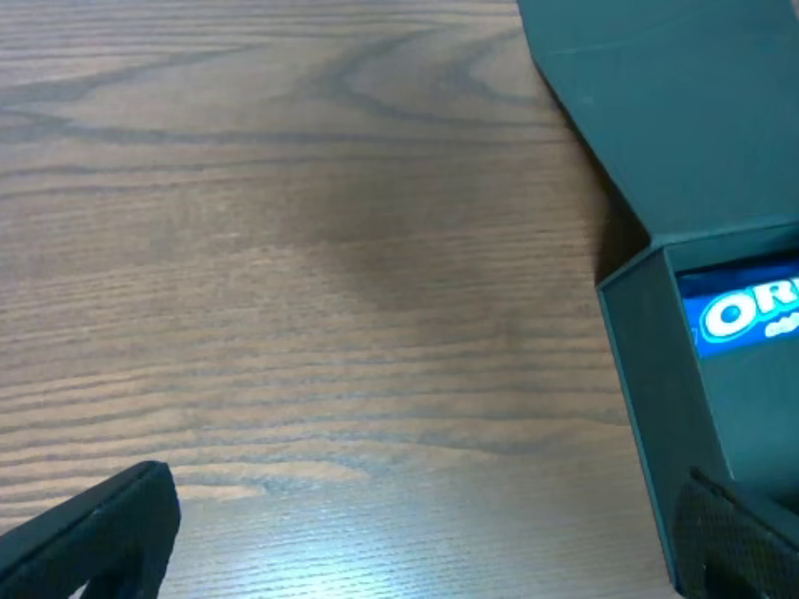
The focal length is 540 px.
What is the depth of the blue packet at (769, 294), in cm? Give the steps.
True size ≈ 4.2 cm
Edges: (764, 265), (778, 337)
Size in the image = √((778 - 764)² + (337 - 265)²) = 73 px
Distance from the camera = focal length · true size / size in the image = 540 · 4.2 / 73 = 31.1 cm
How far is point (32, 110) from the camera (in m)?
0.353
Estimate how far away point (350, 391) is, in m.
0.321
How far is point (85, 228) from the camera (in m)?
0.336
